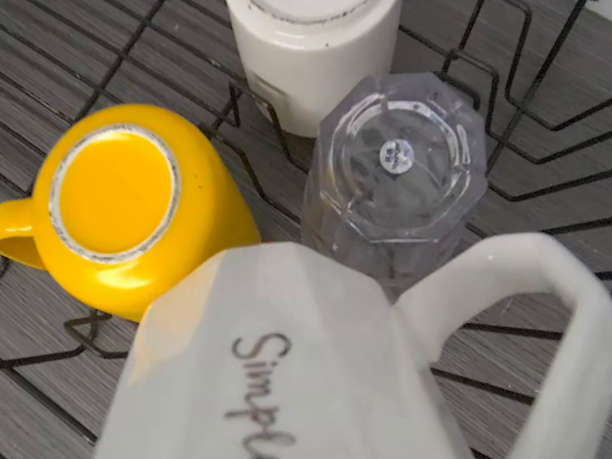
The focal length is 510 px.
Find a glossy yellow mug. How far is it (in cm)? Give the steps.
Pixel: (122, 204)
Endpoints: (38, 269), (216, 151)
Span in pixels = sqrt((216 - 38)**2 + (269 - 151)**2) = 214 px
True span ~ 8.0 cm
Distance = focal length * true span / span in pixels = 510 * 8.0 / 214 = 19.1 cm
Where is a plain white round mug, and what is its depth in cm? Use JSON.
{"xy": [310, 8], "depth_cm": 21.2}
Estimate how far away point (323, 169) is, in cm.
19.2
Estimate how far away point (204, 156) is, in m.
0.194
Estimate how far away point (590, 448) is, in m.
0.075
